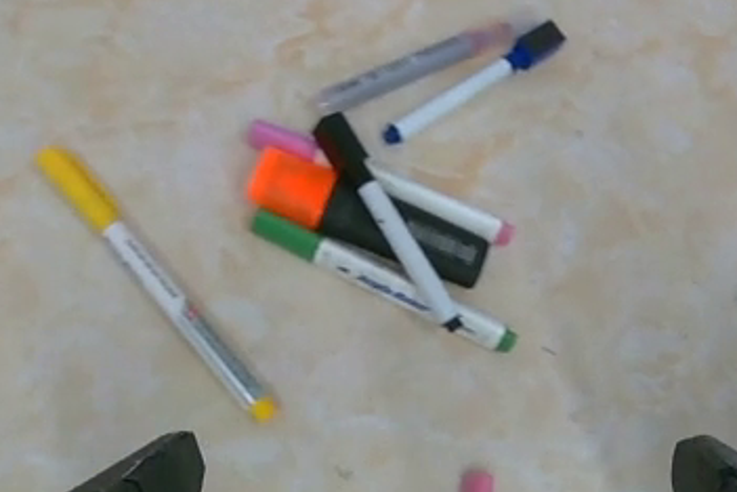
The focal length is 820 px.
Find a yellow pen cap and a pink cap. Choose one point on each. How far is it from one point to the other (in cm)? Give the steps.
Yellow pen cap: at (72, 177), depth ≈ 33.0 cm
Pink cap: at (477, 482), depth ≈ 34.2 cm
Gap across the image ≈ 20.6 cm
Depth gap = 34.2 - 33.0 = 1.2 cm
Total distance = sqrt(gap across the image^2 + depth gap^2) = sqrt(20.6^2 + 1.2^2) = 20.6 cm
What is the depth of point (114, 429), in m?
0.321
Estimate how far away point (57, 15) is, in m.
0.355
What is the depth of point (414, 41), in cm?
39.0
